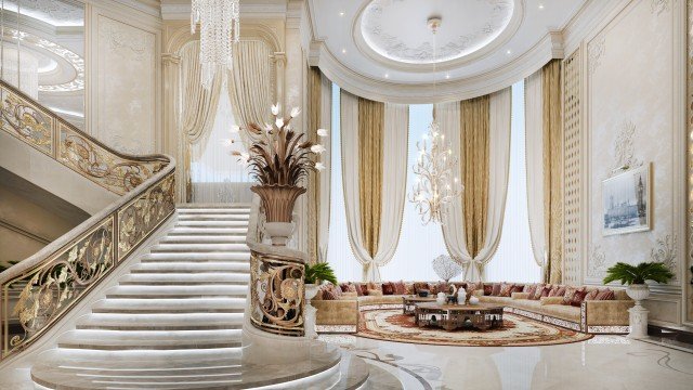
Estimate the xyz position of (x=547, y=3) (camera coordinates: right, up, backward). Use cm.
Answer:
(377, 359, -1074)

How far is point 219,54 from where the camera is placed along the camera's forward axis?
702 cm

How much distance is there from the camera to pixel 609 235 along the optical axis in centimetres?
978

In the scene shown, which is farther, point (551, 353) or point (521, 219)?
point (521, 219)

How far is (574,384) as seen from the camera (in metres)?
5.02

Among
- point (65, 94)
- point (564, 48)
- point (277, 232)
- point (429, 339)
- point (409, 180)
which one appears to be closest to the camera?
point (277, 232)

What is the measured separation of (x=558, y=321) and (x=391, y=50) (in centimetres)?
702

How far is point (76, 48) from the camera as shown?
10.2 meters

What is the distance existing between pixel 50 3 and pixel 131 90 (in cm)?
192

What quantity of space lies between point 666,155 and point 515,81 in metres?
5.57

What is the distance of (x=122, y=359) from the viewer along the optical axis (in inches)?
192

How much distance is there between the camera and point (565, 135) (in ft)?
38.9

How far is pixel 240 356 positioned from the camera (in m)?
4.96

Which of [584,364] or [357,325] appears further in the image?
[357,325]

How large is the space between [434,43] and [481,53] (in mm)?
1093

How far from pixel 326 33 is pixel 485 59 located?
12.4 ft

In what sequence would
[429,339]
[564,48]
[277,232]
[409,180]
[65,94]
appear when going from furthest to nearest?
[409,180] → [564,48] → [65,94] → [429,339] → [277,232]

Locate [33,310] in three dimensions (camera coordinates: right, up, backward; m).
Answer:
(-2.74, -1.01, -4.99)

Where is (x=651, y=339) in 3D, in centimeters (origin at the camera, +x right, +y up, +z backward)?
(421, -200, -790)

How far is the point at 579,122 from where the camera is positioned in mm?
11117

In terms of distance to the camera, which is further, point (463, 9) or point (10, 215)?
point (463, 9)

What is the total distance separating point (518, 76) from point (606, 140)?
3.73 m

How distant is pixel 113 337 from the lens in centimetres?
533
